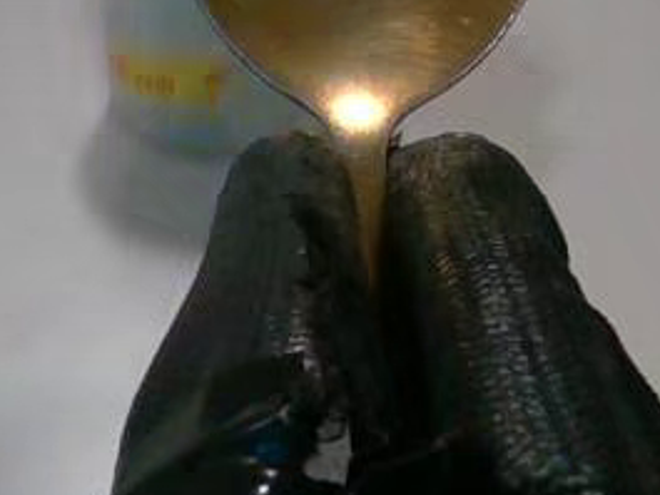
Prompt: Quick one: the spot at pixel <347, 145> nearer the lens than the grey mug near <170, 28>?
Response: yes

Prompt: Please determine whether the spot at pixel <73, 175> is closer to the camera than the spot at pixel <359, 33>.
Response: no

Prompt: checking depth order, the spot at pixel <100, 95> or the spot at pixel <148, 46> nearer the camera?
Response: That's the spot at pixel <148, 46>.

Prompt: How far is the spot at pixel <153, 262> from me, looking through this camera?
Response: About 0.273 m.

